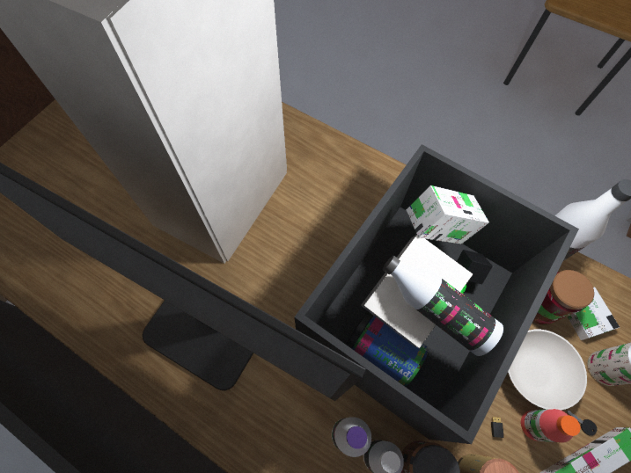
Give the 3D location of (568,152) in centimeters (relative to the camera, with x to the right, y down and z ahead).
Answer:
(121.9, -40.6, 205.3)

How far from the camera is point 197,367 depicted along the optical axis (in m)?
0.811

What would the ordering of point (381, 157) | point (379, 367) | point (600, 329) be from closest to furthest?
point (379, 367) < point (600, 329) < point (381, 157)

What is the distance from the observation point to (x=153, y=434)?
3.405 ft

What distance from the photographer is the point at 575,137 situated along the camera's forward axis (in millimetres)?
2091

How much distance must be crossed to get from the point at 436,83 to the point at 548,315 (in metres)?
1.716

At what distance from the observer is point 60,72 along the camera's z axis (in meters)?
0.492

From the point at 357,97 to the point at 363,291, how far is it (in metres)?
1.545

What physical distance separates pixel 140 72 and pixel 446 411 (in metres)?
0.700

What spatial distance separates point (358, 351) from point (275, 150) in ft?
1.436

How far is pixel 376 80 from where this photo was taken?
2.227 meters

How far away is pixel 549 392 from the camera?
0.808 meters

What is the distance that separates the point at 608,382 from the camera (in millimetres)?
799

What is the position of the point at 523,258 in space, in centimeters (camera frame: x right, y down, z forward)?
(41.5, 4.3, 84.8)

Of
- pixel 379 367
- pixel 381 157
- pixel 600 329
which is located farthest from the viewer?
pixel 381 157

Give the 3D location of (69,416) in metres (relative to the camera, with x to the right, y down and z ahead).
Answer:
(-0.458, 0.334, 0.763)

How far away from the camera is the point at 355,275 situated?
0.903 meters

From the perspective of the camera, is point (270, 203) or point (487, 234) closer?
point (487, 234)

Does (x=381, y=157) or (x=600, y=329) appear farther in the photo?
(x=381, y=157)

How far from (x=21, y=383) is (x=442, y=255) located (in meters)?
0.799

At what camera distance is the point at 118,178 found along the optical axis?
755 mm

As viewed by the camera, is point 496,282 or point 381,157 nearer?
point 496,282

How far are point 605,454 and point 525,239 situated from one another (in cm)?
39.2
